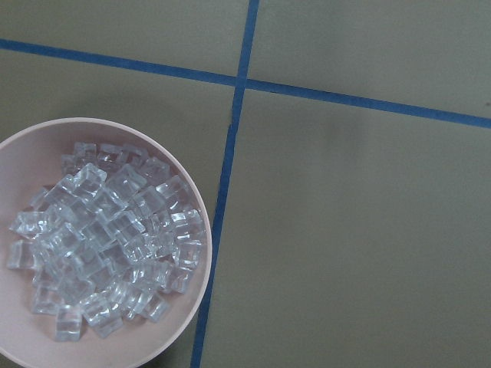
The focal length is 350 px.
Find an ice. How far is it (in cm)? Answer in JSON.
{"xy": [69, 317], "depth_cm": 31.3}
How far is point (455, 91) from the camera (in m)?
0.37
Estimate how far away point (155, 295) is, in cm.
32.0
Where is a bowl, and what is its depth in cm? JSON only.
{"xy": [31, 152], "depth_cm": 29.5}
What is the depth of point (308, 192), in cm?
37.1
